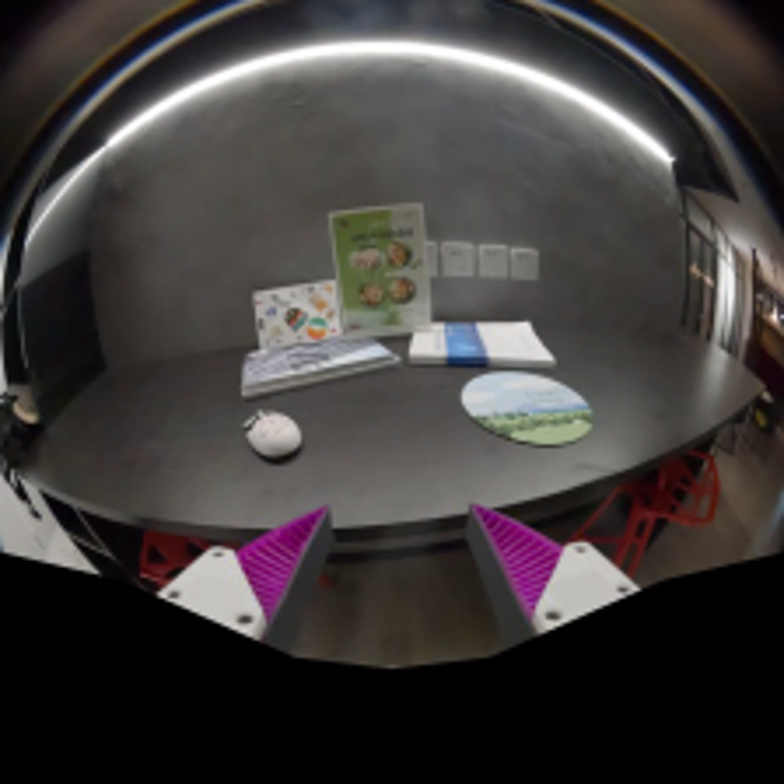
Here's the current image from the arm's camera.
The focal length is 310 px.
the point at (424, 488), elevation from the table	0.0 cm
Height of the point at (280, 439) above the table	2.6 cm
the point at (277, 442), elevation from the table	2.4 cm
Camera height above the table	22.9 cm
